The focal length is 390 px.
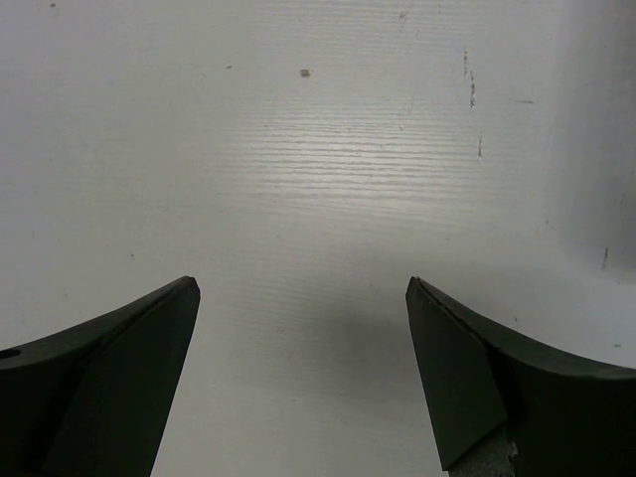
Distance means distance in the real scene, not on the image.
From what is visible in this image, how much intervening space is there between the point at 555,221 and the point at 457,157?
0.239 feet

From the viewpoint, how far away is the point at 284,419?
284 millimetres

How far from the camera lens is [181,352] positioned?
133 mm

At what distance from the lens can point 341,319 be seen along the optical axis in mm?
272

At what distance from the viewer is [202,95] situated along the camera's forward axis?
278 mm

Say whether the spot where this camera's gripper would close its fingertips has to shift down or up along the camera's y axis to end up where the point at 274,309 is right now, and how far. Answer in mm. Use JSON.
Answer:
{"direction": "down", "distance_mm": 30}

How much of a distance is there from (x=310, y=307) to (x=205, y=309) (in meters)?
0.08

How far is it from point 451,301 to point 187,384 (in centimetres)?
24.3

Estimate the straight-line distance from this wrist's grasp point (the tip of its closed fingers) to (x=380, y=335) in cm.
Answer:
13.6

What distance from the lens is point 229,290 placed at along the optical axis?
0.933 ft

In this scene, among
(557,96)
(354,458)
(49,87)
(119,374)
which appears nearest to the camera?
(119,374)

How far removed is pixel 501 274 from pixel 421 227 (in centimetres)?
5.9

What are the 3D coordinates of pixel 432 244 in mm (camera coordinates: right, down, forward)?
(76, 0, 257)

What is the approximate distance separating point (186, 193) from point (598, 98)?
277mm

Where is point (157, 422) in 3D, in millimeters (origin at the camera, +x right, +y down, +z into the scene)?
(-47, 53, 114)

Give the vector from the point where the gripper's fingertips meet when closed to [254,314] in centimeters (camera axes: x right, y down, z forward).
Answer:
(-4.0, 3.4, 13.3)

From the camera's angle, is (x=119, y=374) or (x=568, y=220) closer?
(x=119, y=374)

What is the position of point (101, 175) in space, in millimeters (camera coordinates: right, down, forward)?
(-166, -53, 296)

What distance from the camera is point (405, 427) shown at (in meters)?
0.27

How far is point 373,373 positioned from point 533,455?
0.687 feet

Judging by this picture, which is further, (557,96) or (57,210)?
(57,210)

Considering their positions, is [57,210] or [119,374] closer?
[119,374]

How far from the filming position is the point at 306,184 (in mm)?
269

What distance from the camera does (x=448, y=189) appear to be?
25.3cm

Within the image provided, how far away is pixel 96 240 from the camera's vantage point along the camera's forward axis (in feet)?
0.99

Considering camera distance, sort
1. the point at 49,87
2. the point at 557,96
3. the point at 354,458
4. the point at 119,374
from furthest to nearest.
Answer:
the point at 49,87
the point at 354,458
the point at 557,96
the point at 119,374

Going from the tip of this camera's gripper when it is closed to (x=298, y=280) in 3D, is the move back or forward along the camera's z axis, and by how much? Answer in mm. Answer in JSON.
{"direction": "forward", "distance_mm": 126}
